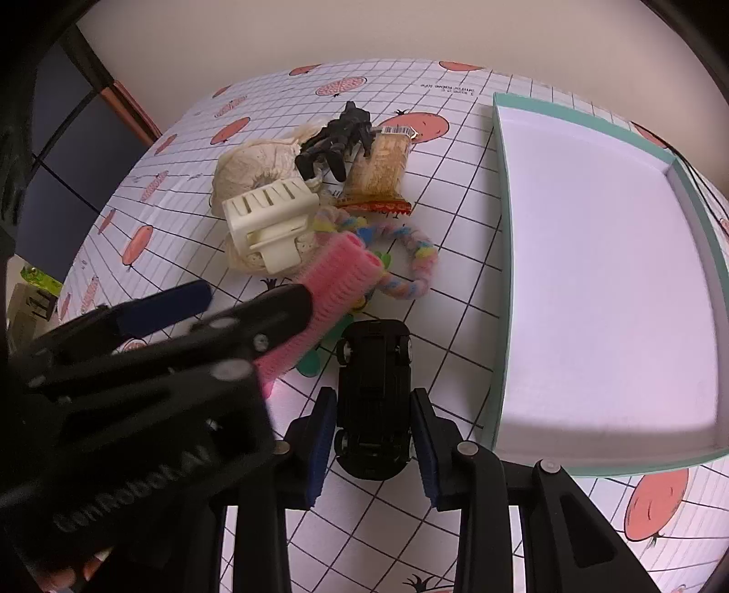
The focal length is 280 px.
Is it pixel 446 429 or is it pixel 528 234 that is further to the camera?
pixel 528 234

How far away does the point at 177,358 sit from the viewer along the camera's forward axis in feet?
0.18

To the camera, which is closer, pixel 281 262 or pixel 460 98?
pixel 281 262

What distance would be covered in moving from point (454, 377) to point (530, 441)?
2.18 inches

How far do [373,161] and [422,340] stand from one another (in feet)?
0.42

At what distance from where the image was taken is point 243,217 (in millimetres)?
129

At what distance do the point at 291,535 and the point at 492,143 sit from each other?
0.33 metres

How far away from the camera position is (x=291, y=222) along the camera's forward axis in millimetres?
147

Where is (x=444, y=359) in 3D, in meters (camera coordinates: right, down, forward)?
(0.040, 0.020, 0.145)

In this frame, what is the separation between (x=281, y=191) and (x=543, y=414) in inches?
7.45

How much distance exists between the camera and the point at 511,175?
0.17m

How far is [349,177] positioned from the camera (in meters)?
0.17

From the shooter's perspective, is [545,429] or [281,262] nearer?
[545,429]

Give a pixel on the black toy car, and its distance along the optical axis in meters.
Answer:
[374, 402], 0.116 meters

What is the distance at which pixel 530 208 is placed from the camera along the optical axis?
161mm

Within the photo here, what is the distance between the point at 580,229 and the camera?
0.15 m

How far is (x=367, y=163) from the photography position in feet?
0.57

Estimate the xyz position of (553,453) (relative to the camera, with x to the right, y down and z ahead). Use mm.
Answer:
(97, 69, 112)
